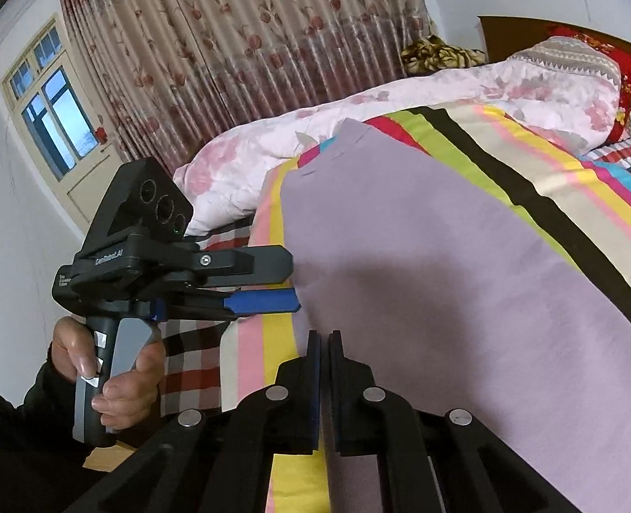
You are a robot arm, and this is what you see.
In camera coordinates, the point at (375, 37) has a depth of 1.50 m.
Going straight from the point at (188, 87) to the point at (276, 230) covers 1.78 m.
The distance from the camera to the point at (504, 236) is 0.18 m.
The point at (285, 82) is at a depth of 1.63 m.
